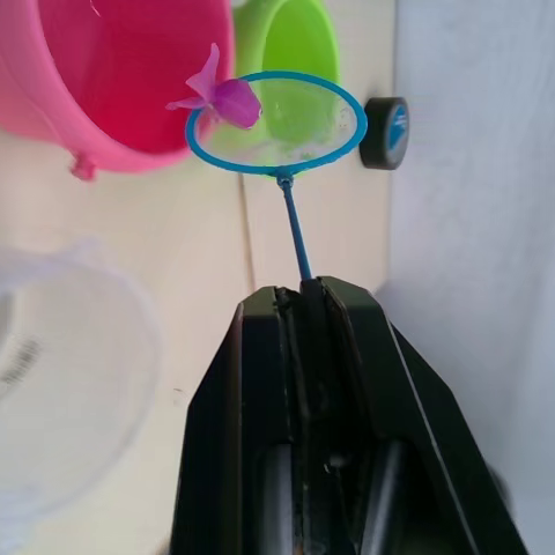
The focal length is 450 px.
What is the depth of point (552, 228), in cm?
60.9
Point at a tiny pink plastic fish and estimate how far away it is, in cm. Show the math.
Pixel: (234, 101)
Opposite edges: (192, 77), (254, 123)
Apparent size = √((254 - 192)² + (123 - 77)²) = 77 px
True size ≈ 3.5 cm
Distance from the camera = focal length × true size / apparent size = 450 × 3.5 / 77 = 20.5 cm
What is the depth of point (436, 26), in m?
0.565
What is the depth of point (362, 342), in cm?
6.6
